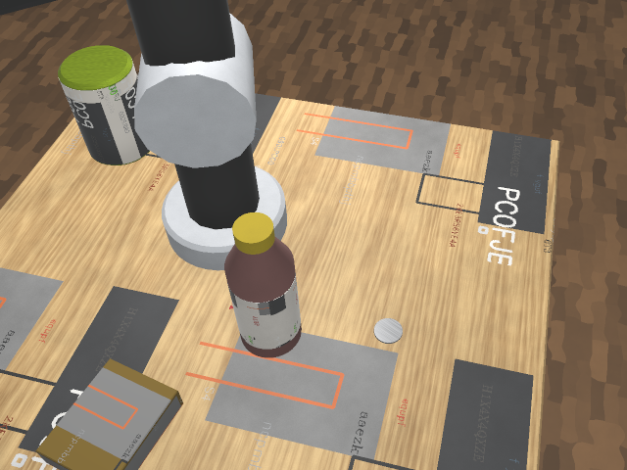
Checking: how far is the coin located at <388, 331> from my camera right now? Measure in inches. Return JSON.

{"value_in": 22.9}

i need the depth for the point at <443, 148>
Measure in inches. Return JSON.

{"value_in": 29.0}

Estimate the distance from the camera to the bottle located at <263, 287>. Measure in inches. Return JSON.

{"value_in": 19.6}

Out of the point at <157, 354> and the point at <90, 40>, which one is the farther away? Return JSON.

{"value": "point at <90, 40>"}

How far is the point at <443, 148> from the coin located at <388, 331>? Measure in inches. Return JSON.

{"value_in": 10.0}

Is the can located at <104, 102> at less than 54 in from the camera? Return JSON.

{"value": true}

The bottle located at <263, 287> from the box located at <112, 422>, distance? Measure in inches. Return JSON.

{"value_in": 6.3}

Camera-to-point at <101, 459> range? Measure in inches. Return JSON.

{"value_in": 19.6}

